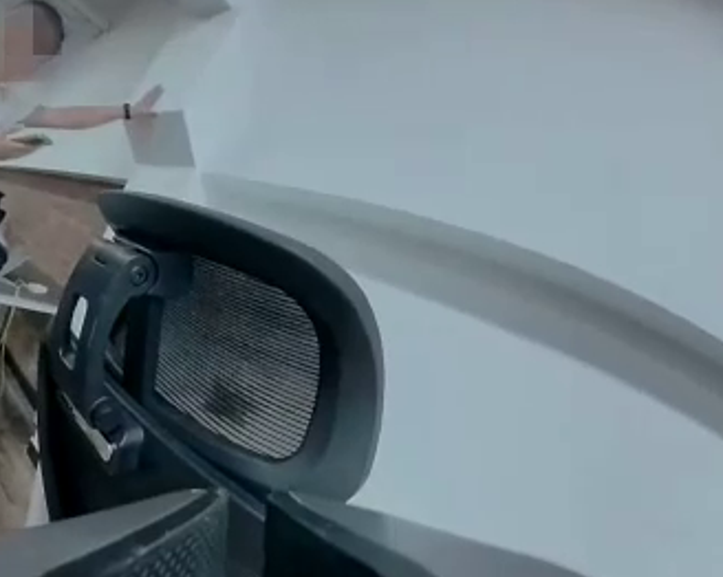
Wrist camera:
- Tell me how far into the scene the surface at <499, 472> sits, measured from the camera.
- 80.5 cm.
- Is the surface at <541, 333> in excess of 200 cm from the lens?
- No.
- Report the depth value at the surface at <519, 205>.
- 84.5 cm.
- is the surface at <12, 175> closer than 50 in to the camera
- No.
